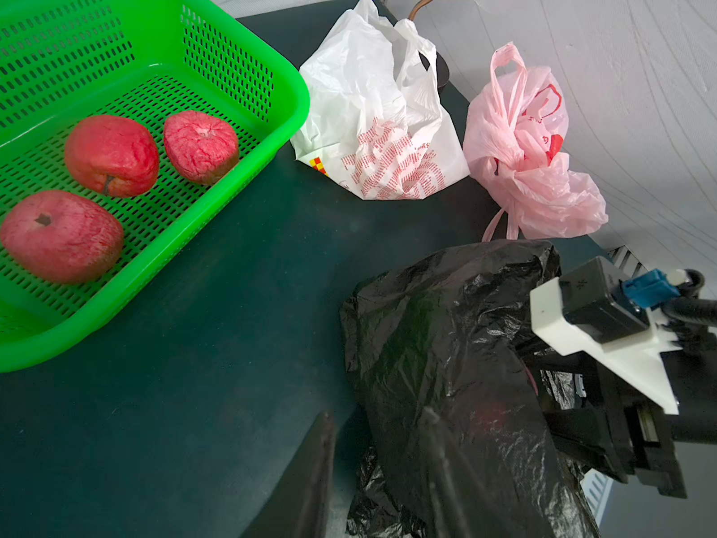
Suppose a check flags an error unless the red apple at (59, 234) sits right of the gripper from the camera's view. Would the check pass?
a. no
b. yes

a

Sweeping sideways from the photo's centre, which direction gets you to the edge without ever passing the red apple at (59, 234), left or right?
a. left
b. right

b

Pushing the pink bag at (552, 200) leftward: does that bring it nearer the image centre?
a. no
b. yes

b

